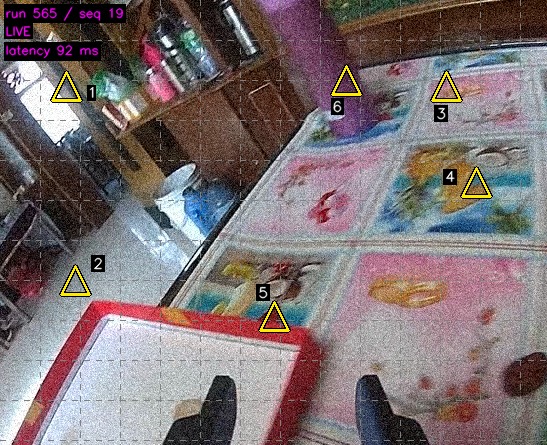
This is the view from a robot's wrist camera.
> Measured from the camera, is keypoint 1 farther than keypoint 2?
No
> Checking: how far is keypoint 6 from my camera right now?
0.403 meters
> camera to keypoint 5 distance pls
0.276 meters
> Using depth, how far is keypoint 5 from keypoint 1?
2.225 meters
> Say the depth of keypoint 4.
0.273 meters
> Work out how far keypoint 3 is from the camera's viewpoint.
0.416 meters
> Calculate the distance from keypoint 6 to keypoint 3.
0.132 meters
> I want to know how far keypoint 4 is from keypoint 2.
3.206 meters
